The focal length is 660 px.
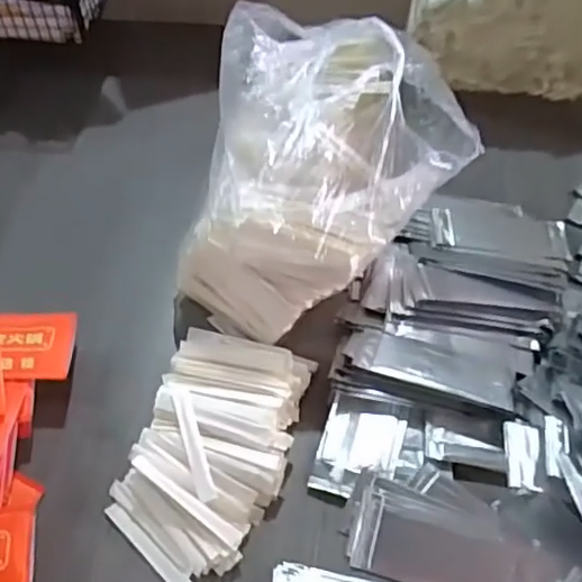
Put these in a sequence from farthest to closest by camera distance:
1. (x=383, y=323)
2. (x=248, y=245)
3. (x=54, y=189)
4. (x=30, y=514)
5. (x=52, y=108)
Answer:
(x=52, y=108), (x=54, y=189), (x=383, y=323), (x=248, y=245), (x=30, y=514)

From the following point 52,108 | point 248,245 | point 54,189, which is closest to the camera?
point 248,245

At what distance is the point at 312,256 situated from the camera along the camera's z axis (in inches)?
19.47

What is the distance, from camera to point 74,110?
753 mm

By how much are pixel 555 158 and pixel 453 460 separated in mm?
371

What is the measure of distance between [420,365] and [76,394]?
277 millimetres

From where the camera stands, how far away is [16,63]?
0.75 m

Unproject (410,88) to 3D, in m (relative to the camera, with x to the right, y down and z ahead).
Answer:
(0.095, -0.164, 0.591)

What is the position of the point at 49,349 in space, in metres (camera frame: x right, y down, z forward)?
(-0.195, 0.047, 0.517)

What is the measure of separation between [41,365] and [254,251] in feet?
0.63

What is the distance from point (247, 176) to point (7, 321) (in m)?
0.24

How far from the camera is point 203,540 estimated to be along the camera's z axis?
17.47 inches

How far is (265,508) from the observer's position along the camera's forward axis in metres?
0.48

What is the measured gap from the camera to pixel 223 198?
505mm

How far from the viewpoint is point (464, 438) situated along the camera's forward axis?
520 millimetres

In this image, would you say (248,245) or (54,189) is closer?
(248,245)

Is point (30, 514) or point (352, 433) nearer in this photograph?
point (30, 514)

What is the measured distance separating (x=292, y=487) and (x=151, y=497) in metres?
0.11

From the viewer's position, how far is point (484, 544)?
0.46 metres

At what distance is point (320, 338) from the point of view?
1.891 ft

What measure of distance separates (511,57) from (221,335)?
461 millimetres

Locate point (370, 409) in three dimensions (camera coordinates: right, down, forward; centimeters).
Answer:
(6.1, 9.4, 52.6)

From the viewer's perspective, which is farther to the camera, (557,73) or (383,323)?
(557,73)
